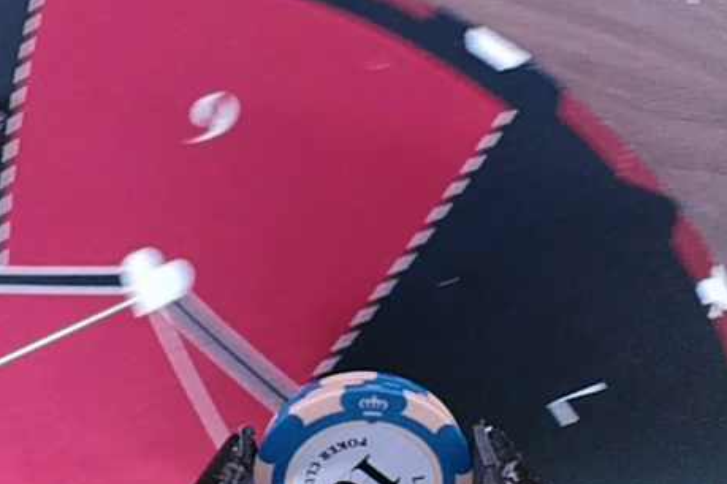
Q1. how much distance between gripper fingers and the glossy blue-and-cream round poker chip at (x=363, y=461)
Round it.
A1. I estimate 1 cm.

